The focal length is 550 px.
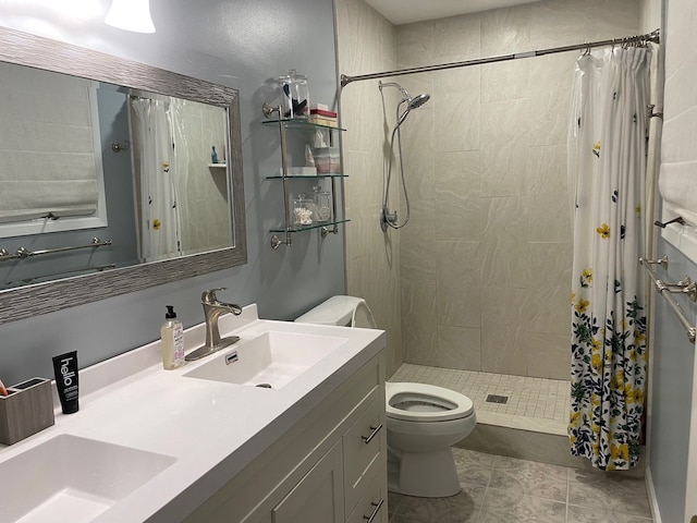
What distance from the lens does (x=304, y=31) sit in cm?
241

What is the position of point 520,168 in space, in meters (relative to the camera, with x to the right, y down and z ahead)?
(1.05, -0.57, 3.33)

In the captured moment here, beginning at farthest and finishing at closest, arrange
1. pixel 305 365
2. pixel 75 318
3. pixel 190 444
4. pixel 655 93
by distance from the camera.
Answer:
pixel 655 93, pixel 305 365, pixel 75 318, pixel 190 444

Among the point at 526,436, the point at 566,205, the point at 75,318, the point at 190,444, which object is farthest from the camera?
the point at 566,205

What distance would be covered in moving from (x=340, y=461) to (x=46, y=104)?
1202mm

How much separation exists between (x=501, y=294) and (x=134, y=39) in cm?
268

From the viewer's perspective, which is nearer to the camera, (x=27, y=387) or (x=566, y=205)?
(x=27, y=387)

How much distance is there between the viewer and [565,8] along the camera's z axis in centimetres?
312

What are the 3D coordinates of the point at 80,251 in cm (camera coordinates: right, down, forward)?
(-69, -3, 140)

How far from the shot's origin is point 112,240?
4.89ft

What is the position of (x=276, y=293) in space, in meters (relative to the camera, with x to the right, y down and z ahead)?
(-0.30, 0.13, 2.25)

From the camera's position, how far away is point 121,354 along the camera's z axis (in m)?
1.51

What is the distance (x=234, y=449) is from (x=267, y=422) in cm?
12

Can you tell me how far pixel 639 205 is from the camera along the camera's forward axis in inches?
91.6

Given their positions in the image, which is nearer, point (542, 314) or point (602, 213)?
point (602, 213)

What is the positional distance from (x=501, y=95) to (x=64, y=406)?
115 inches

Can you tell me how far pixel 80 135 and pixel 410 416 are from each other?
1.68 metres

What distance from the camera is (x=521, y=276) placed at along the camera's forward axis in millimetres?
3441

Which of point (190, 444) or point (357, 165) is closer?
point (190, 444)

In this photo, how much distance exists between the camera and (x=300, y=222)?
7.64ft

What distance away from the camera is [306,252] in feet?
8.13

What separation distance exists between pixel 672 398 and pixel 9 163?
2.08 metres

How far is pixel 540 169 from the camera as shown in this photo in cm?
328
